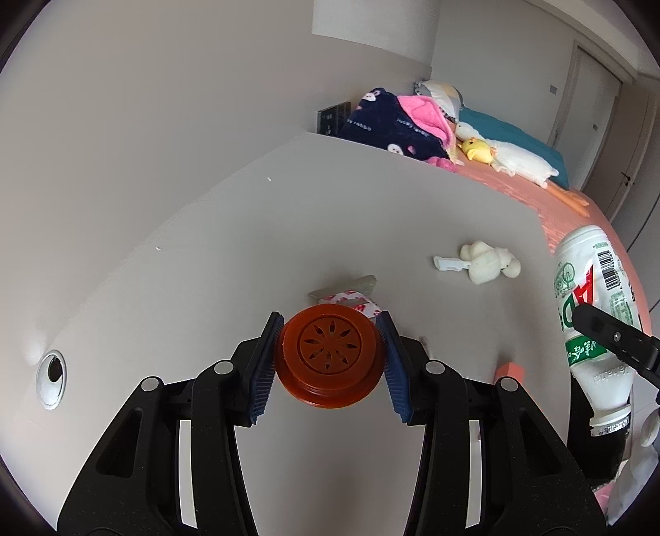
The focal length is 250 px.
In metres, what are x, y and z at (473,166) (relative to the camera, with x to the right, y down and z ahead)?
(0.763, -0.514, 1.143)

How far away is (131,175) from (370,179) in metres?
0.31

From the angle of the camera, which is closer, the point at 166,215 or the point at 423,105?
the point at 166,215

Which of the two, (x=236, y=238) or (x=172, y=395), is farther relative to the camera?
(x=236, y=238)

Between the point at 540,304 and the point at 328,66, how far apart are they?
0.57m

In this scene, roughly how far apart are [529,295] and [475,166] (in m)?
1.22

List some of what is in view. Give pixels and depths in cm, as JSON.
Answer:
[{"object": "grey worktop", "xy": [206, 247], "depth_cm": 23.9}, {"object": "round orange-brown lid", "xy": [330, 363], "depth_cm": 8.4}]

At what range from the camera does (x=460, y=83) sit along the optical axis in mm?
1948

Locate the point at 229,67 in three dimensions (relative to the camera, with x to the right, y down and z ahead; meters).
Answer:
(-0.131, -0.250, 0.235)

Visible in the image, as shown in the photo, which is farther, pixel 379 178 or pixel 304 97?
pixel 304 97

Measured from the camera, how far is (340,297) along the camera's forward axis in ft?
0.59

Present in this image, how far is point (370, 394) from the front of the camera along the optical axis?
15.7 cm

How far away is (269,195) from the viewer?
30.7cm

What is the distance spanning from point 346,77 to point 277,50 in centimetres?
30.1

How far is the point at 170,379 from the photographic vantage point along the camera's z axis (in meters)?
0.15

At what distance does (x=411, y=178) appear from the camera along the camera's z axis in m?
0.37

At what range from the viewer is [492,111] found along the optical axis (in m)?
2.00

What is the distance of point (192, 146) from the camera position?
25.3 cm
